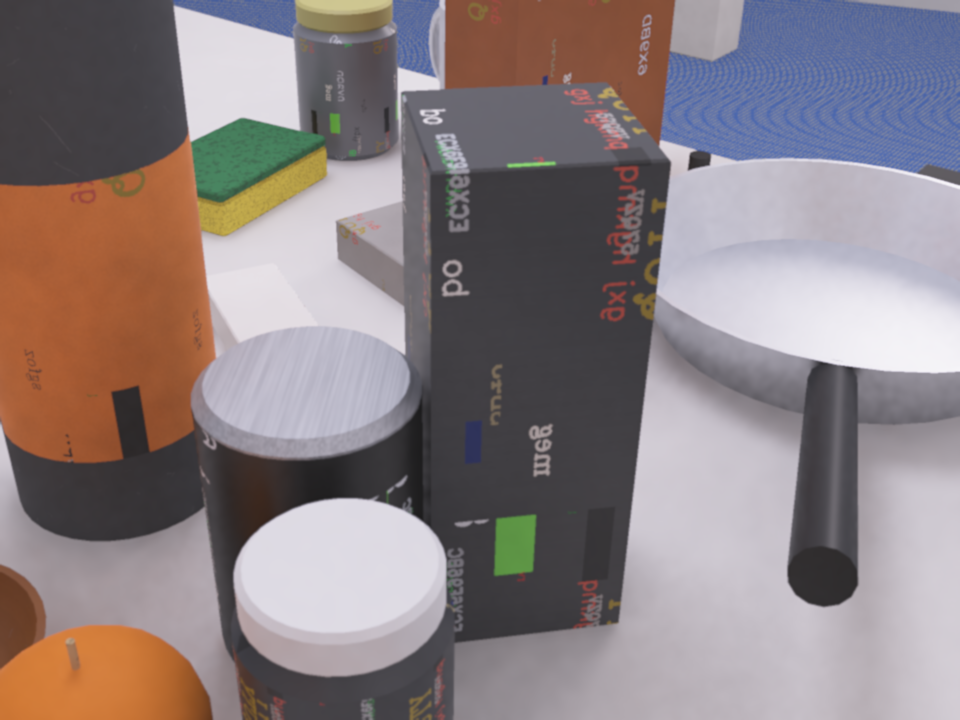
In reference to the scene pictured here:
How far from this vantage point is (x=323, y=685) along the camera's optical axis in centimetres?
29.2

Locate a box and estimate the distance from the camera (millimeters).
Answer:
(530, 341), 361 millimeters

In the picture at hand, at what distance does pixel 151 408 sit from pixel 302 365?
9.6 centimetres

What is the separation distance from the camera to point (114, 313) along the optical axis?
0.419m

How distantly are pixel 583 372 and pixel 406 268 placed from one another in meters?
0.078

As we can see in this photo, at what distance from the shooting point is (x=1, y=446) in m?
0.522

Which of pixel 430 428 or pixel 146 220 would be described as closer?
pixel 430 428

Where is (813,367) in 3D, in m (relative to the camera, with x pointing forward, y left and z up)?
(0.519, -0.149, -0.003)

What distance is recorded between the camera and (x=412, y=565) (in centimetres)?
30.5

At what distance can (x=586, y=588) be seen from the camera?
0.423 m

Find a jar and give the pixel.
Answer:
[347, 75]

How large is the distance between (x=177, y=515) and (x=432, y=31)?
497 millimetres

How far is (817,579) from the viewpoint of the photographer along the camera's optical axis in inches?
14.42

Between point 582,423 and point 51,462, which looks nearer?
point 582,423

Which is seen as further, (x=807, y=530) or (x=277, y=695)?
(x=807, y=530)

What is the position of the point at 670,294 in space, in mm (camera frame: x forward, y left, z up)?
(645, -106, 36)

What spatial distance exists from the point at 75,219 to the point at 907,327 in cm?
43.0

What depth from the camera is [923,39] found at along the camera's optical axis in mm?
3262

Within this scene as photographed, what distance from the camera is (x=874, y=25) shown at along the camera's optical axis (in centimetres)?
336.9
